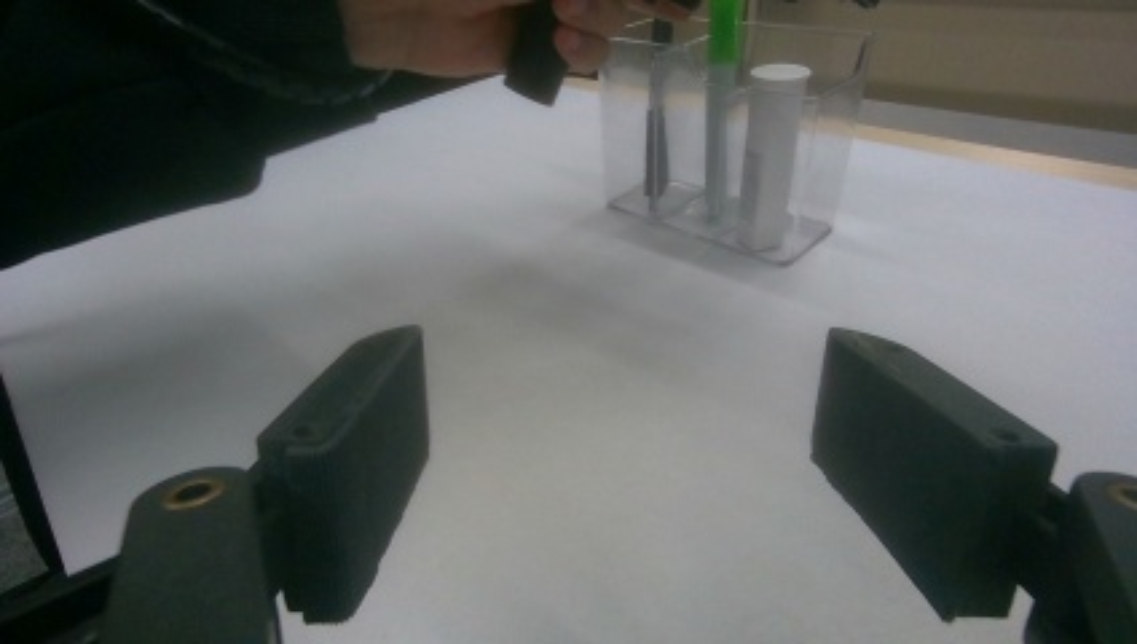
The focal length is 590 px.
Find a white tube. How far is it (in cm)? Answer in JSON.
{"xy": [779, 79], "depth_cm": 26.3}
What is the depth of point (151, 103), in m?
0.226
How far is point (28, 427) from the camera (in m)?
0.244
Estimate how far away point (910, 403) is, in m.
0.075
